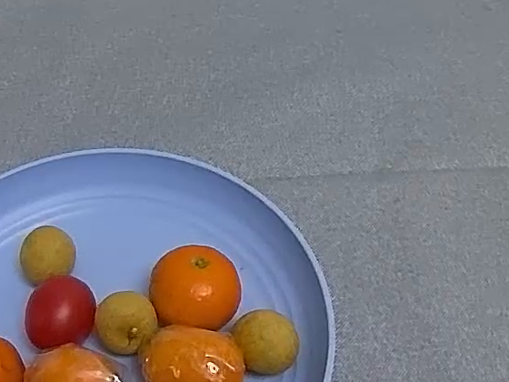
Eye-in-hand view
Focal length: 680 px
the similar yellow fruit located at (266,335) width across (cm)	2
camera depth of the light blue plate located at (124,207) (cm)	32
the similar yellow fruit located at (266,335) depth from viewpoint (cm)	27
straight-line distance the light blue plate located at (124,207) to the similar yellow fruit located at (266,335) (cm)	10
